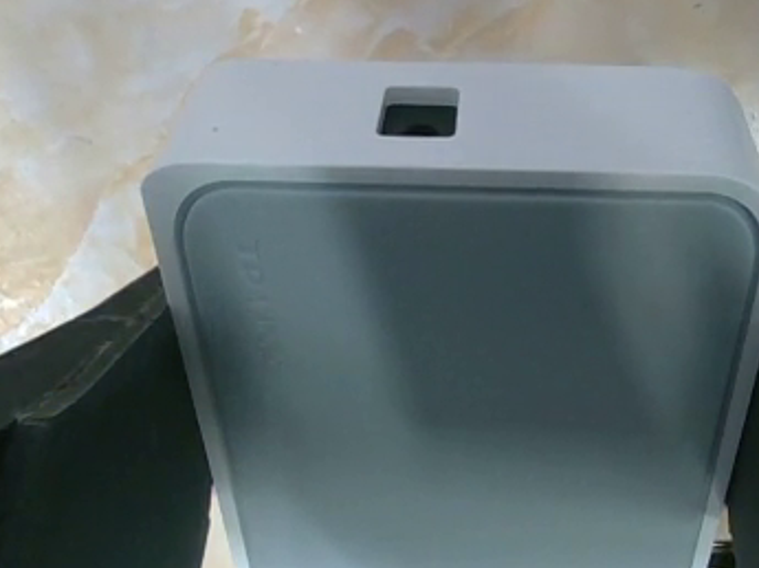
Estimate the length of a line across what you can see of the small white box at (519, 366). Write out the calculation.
Physical span ≈ 6.7 cm
Edge pixels: (186, 359), (754, 371)
Span in pixels = √((754 - 186)² + (371 - 359)²) = 568 px
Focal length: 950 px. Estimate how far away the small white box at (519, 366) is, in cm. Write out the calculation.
Depth = focal length · physical span / span in pixels = 950 · 6.7 / 568 = 11.2 cm
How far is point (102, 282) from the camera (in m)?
0.24
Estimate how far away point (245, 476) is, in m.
0.13
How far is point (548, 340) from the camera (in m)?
0.11
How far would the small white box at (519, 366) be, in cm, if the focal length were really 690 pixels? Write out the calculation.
Depth = focal length · physical span / span in pixels = 690 · 6.7 / 568 = 8.1 cm
